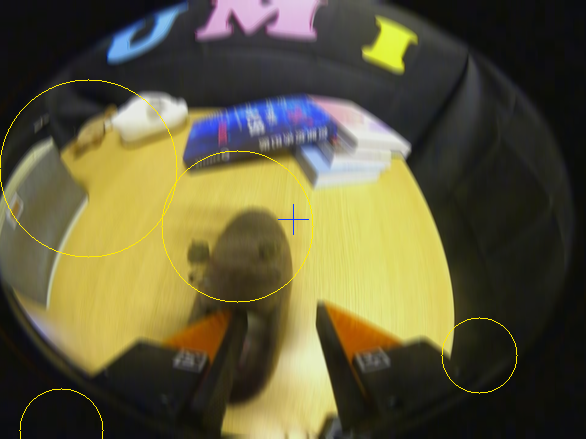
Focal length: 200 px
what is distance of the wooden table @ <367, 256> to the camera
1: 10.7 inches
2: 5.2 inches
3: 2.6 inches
1: 10.7 inches
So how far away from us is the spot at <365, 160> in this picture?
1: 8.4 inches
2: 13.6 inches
2: 13.6 inches
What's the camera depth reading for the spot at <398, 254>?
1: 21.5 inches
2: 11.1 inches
2: 11.1 inches
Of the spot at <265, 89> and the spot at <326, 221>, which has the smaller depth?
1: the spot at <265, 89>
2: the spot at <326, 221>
2: the spot at <326, 221>
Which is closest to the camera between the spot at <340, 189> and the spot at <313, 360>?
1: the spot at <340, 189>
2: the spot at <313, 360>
2: the spot at <313, 360>
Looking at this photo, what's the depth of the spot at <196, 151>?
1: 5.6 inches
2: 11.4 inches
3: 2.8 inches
2: 11.4 inches
